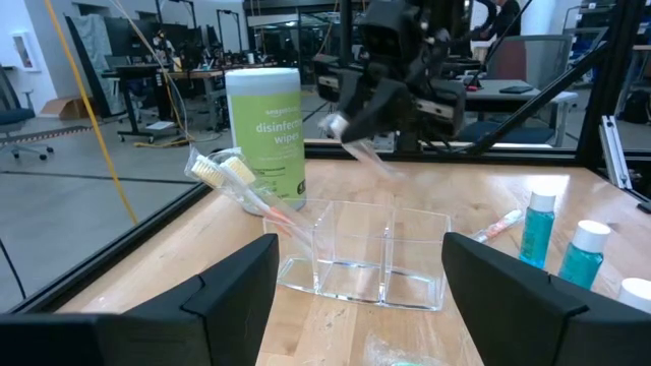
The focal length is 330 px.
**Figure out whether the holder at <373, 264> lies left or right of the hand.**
right

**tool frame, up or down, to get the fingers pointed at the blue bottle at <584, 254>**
down

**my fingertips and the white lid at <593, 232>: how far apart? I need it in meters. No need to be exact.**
0.26

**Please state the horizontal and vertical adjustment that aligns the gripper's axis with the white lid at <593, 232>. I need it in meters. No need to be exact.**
0.20 right, 0.07 down

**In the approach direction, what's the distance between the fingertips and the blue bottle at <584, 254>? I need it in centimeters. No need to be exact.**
14

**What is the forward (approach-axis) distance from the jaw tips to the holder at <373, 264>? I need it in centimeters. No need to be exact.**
25

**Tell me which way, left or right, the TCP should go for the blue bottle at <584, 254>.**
right

